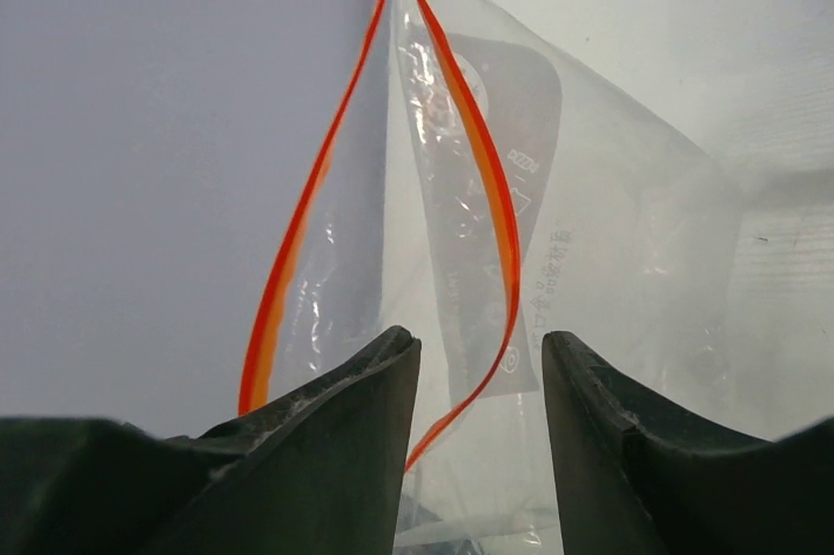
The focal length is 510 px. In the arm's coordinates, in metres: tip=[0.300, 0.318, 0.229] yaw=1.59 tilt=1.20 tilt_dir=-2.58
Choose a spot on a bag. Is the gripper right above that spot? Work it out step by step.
Bag: at (616, 270)
Spot straight below the gripper: (795, 326)
Gap right in the image ≈ -0.119 m
Gap up in the image ≈ 0.036 m
Image right, in the arm's axes = (cos(yaw), sin(yaw)) = (cos(1.59), sin(1.59)) = (-0.019, 1.000)
Image up, in the arm's axes = (-sin(yaw), cos(yaw)) = (-1.000, -0.019)
Move = gap right × image right + gap up × image up = -0.119 × (-0.019, 1.000) + 0.036 × (-1.000, -0.019) = (-0.034, -0.120) m
Target = tip + move = (0.300, 0.318) + (-0.034, -0.120) = (0.266, 0.198) m
Distance to move = √((-0.034)² + (-0.120)²) = 0.125 m
Lined up (within 0.02 m)? 0.125 ≥ 0.02, so no
